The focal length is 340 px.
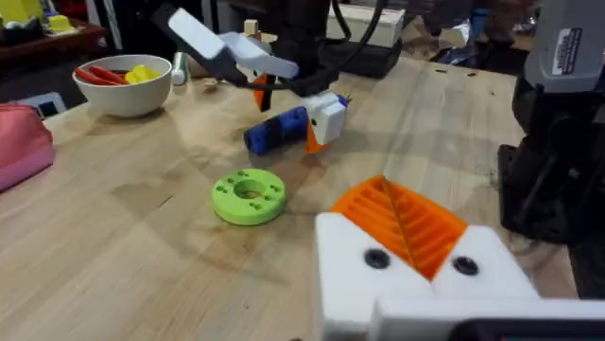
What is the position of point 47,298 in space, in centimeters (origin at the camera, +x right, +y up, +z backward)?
(-22.8, -11.2, -31.1)

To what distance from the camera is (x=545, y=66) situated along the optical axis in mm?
352

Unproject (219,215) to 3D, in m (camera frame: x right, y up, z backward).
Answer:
(-0.094, -0.049, -0.403)

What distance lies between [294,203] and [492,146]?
1.170 ft

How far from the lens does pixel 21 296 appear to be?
1.022ft

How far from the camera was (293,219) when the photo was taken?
0.406 metres

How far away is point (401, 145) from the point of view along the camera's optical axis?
55.2cm

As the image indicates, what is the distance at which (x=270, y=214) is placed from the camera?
0.393 m

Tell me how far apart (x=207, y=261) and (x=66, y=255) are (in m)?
0.144

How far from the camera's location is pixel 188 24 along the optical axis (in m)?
0.327

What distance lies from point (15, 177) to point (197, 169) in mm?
219

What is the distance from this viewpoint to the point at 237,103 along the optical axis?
65.1 centimetres

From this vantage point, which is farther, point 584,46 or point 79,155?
point 79,155

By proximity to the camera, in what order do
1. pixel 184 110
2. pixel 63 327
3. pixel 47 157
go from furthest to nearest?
pixel 184 110 > pixel 47 157 > pixel 63 327

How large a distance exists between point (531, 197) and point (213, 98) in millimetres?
539

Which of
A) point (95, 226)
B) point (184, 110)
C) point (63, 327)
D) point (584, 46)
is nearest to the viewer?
point (63, 327)

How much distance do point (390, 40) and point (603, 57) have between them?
494mm

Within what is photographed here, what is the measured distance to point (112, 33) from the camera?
9.662ft

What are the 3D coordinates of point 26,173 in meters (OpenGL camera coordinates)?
(-0.351, 0.000, -0.443)

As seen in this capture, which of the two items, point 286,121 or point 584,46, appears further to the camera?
point 286,121

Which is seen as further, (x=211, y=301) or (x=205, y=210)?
(x=205, y=210)

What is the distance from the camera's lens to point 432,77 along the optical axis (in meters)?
0.805

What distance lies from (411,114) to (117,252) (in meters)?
0.526
